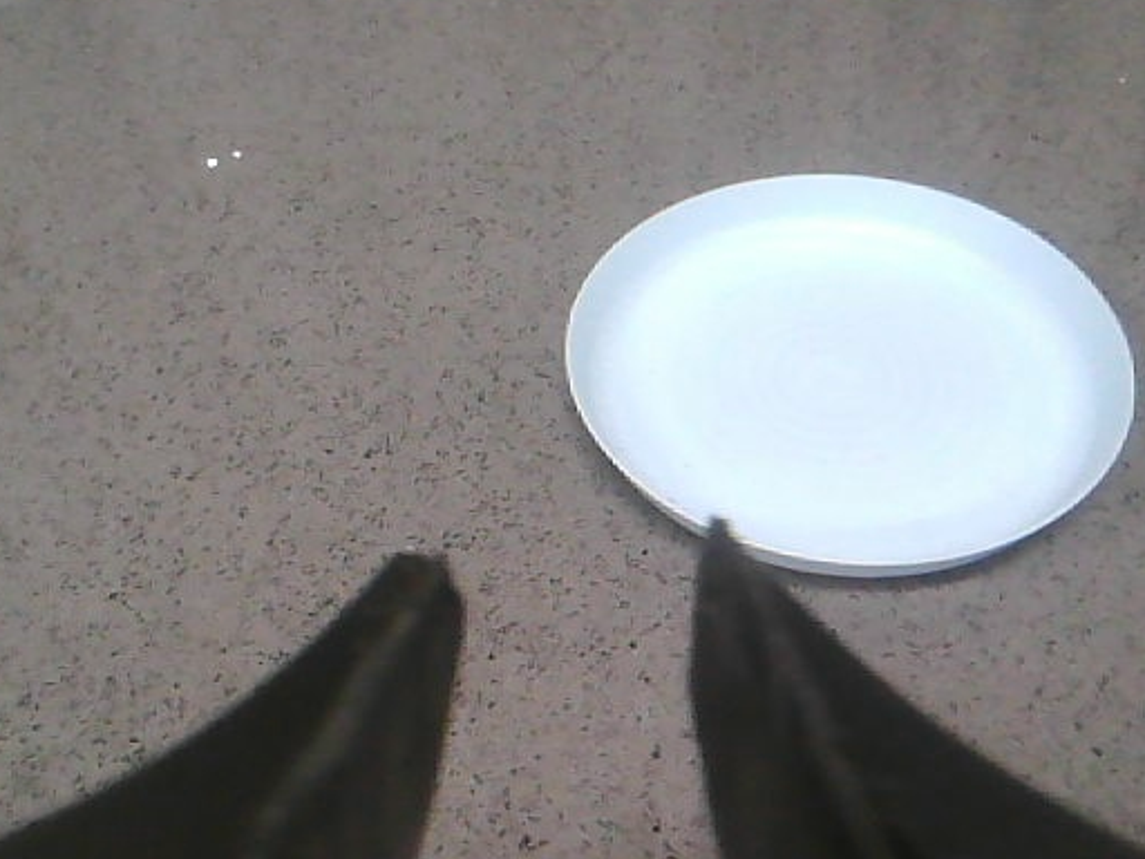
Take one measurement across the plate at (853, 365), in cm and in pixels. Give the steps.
True size: about 18.1 cm
Edges: (569, 375), (1132, 375)
Size in pixels = 1132 - 569 = 563 px
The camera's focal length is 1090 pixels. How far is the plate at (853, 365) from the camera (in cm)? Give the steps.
Depth = focal length * true size / size in pixels = 1090 * 18.1 / 563 = 35.0 cm
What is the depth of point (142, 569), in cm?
34.5
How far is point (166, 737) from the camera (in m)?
0.305
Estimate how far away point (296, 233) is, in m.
0.459
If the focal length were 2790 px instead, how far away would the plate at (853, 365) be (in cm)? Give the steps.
Depth = focal length * true size / size in pixels = 2790 * 18.1 / 563 = 89.7 cm
